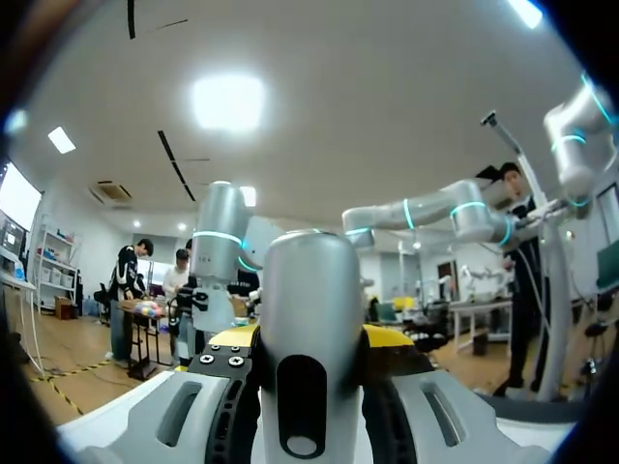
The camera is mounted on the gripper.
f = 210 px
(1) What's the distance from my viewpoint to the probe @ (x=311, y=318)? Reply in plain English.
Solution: As far as I can tell, the probe @ (x=311, y=318) is 3.0 in from the camera.
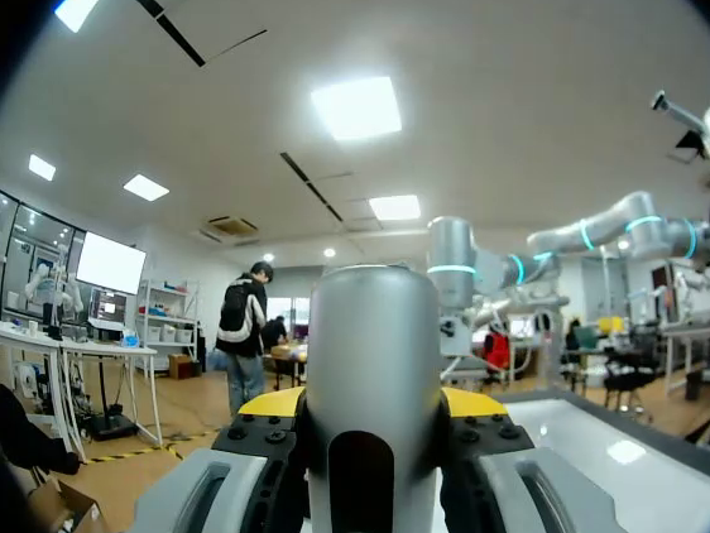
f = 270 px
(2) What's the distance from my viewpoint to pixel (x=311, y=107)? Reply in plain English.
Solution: As far as I can tell, pixel (x=311, y=107) is 74.3 in from the camera.
